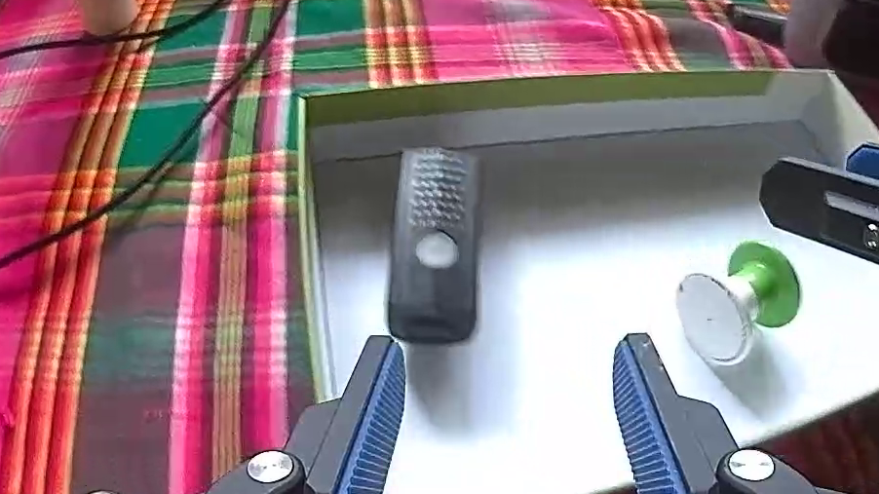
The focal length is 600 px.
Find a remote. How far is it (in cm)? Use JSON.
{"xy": [435, 258], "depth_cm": 17.8}
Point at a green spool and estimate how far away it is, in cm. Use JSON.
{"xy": [764, 267], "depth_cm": 18.4}
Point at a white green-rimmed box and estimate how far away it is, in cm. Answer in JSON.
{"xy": [618, 188], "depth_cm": 23.6}
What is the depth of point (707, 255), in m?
0.22
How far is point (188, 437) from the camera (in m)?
0.15
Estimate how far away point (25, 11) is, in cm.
27.7
